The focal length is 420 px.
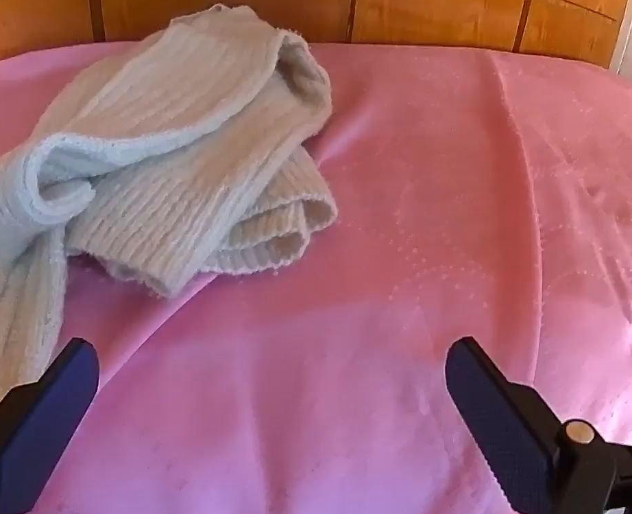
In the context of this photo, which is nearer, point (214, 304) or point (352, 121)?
point (214, 304)

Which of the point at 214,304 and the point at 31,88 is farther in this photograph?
the point at 31,88

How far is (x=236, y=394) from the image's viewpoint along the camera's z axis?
20.1 centimetres

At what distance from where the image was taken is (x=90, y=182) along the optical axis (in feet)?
0.703

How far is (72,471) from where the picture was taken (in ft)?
0.517

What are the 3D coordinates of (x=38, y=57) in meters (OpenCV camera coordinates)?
(-0.392, -0.284, 0.465)

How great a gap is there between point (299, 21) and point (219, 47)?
0.952 ft

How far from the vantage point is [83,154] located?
7.27 inches

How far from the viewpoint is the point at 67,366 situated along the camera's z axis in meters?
0.084

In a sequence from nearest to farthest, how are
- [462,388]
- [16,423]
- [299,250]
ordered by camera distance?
[16,423] < [462,388] < [299,250]

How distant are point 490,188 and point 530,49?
669mm

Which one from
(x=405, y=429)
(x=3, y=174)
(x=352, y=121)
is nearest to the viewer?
(x=3, y=174)

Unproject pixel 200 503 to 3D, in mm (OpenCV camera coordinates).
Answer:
(-49, 112, 164)

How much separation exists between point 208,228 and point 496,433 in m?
0.170

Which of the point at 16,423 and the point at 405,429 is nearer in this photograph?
the point at 16,423

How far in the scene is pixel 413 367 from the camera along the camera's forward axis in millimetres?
221

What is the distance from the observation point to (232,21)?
1.599 ft

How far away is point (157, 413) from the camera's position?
186 millimetres

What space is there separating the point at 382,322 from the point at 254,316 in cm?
7.2

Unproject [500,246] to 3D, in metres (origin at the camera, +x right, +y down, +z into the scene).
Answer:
(0.133, -0.006, 0.286)

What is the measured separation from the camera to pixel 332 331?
230mm

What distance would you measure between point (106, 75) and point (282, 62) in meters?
0.190
